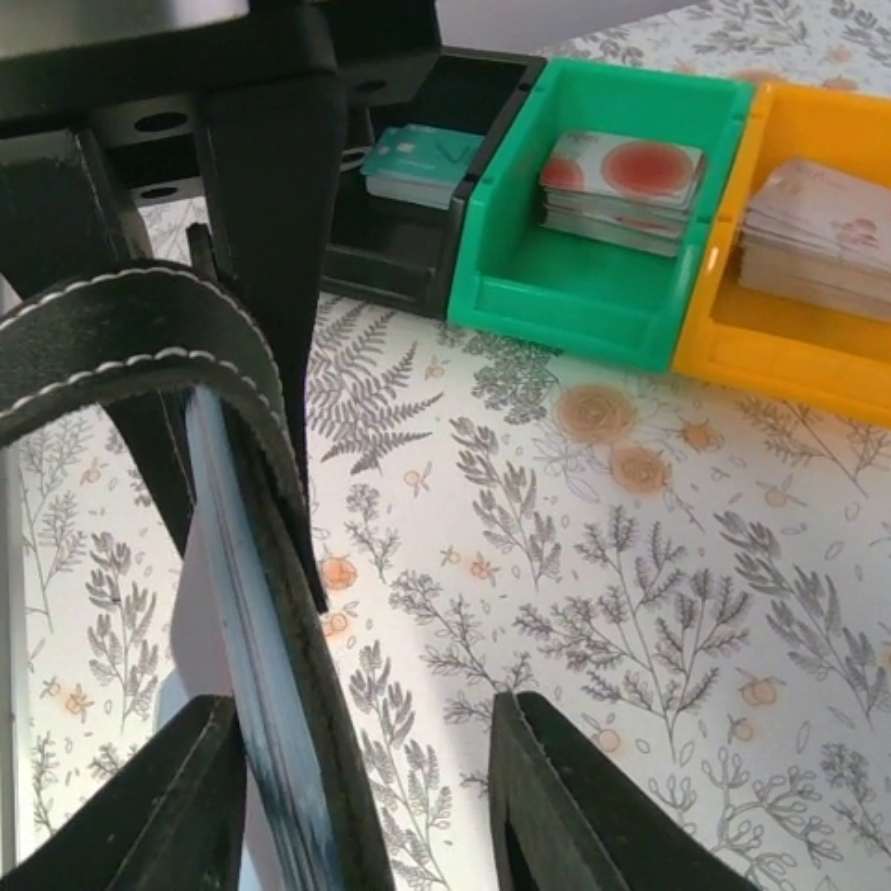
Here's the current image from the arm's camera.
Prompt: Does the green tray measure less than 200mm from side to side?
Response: yes

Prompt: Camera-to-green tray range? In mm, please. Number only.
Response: 418

